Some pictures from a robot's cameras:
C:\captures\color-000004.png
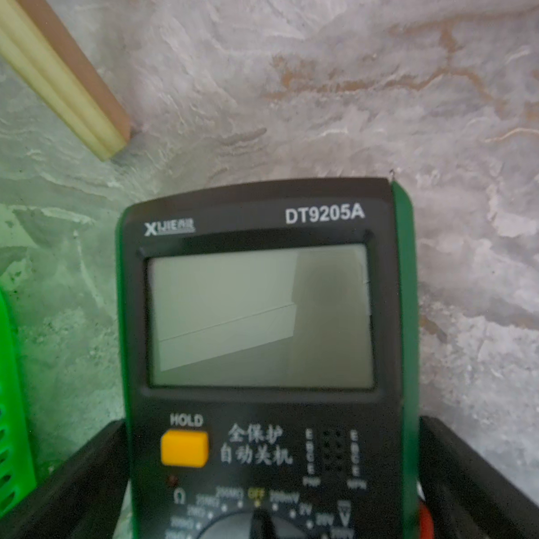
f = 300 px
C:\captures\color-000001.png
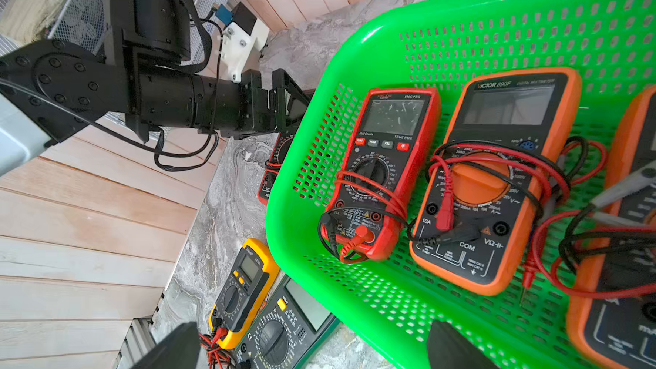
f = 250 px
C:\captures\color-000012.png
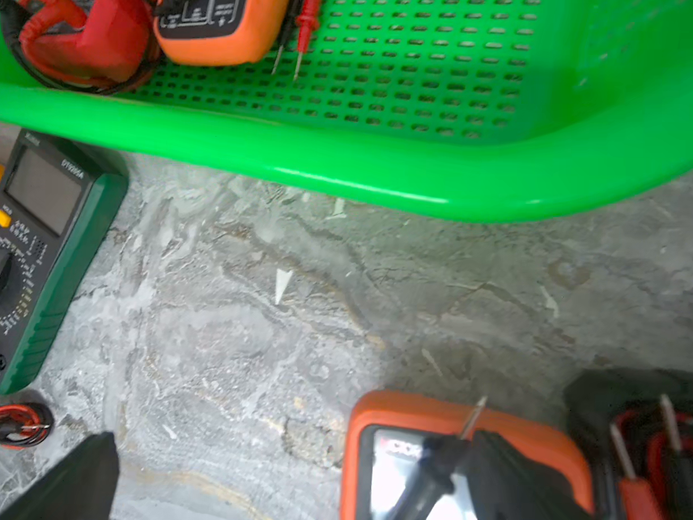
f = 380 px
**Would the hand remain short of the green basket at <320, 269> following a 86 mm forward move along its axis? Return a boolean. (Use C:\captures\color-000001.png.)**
true

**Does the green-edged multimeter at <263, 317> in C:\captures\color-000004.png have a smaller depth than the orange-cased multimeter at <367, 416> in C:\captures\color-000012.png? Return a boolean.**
true

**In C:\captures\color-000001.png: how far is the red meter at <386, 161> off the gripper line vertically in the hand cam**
up: 6 mm

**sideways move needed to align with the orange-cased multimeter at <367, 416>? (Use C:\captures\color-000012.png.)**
right: 27 mm

